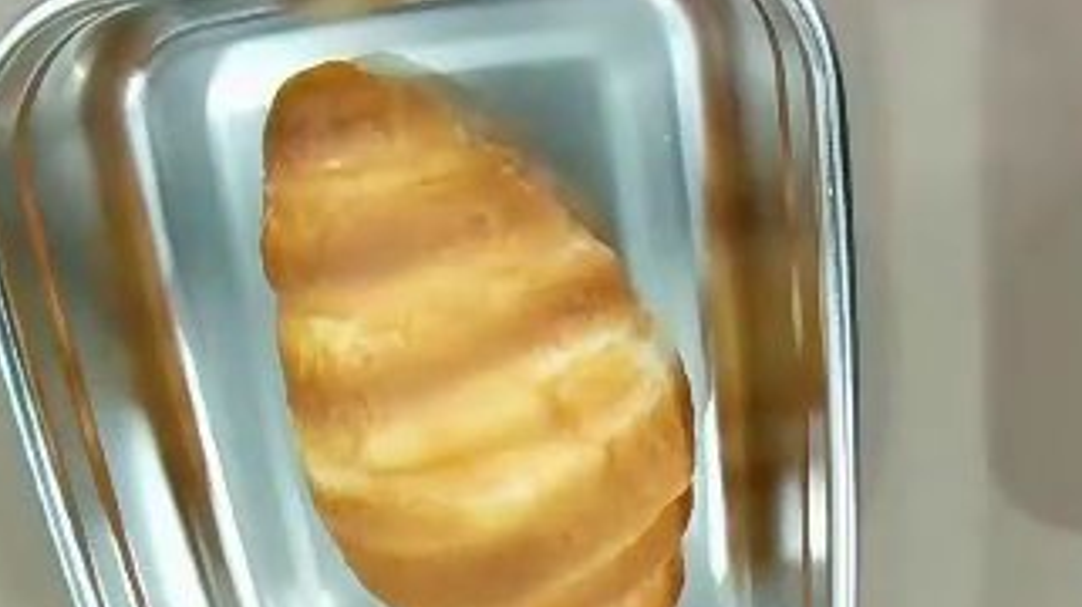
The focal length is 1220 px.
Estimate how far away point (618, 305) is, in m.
0.20
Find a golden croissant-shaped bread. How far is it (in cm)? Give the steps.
Location: (487, 389)
Opposite edges: (314, 497), (641, 309)
Span in the image = sqrt((641 - 314)^2 + (497 - 309)^2) = 377 px
Real span ≈ 6.2 cm
Depth = focal length * real span / span in the image = 1220 * 6.2 / 377 = 20.1 cm
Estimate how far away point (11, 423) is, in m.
0.24
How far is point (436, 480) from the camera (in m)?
0.19
